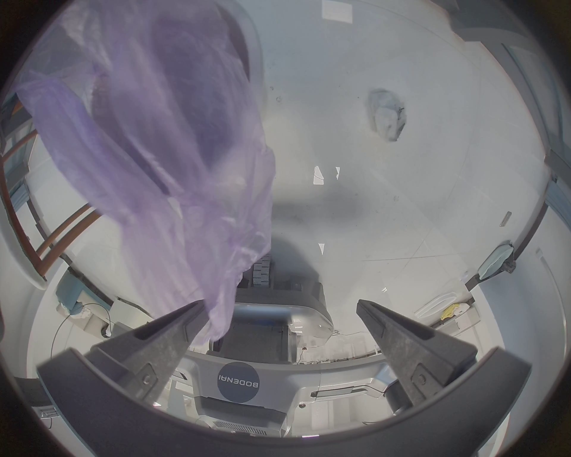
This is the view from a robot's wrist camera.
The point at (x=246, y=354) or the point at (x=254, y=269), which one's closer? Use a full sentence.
In the comparison between the point at (x=254, y=269) and the point at (x=246, y=354), the closer to the camera is the point at (x=246, y=354).

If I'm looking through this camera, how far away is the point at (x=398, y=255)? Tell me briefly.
The point at (x=398, y=255) sits 564 mm from the camera.

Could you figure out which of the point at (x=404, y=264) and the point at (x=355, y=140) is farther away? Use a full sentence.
Comparing the point at (x=355, y=140) and the point at (x=404, y=264), the more distant object is the point at (x=404, y=264).

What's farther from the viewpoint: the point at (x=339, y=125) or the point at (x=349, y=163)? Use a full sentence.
Out of the point at (x=339, y=125) and the point at (x=349, y=163), the one further from the camera is the point at (x=349, y=163).

